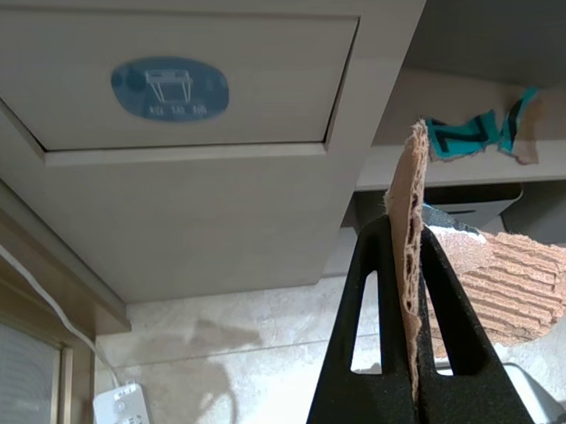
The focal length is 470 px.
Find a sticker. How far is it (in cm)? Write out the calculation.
Location: (169, 89)
Opposite edges: (113, 89), (228, 89)
Size in pixels = 228 - 113 = 115 px
Physical size ≈ 9.7 cm
Distance from the camera = focal length * physical size / size in pixels = 470 * 9.7 / 115 = 39.6 cm
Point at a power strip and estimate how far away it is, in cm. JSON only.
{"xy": [121, 412], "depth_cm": 93.1}
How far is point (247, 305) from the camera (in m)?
1.052
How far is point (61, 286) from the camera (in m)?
0.686
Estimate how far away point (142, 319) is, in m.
1.010
